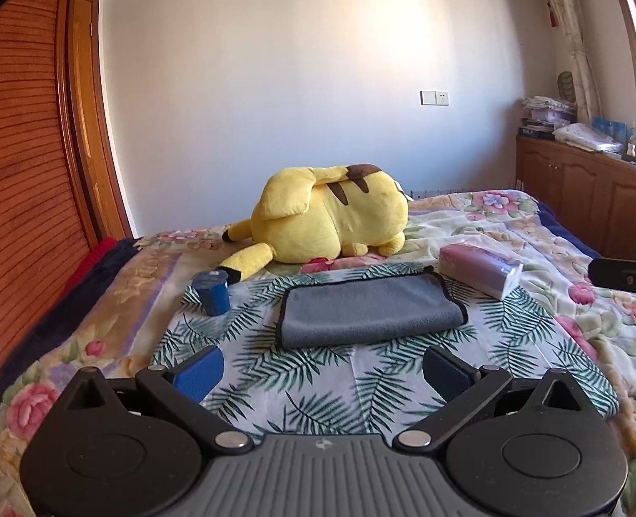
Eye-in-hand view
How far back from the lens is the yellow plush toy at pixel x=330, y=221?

Around 27.7 in.

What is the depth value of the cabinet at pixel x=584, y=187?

Around 41.1 in.

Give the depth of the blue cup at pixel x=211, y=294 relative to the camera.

Around 19.9 in.

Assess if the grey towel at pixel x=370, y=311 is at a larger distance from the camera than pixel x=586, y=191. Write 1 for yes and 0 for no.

0

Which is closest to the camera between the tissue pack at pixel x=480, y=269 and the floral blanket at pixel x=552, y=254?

The tissue pack.

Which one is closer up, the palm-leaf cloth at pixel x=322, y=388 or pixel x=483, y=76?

The palm-leaf cloth at pixel x=322, y=388.

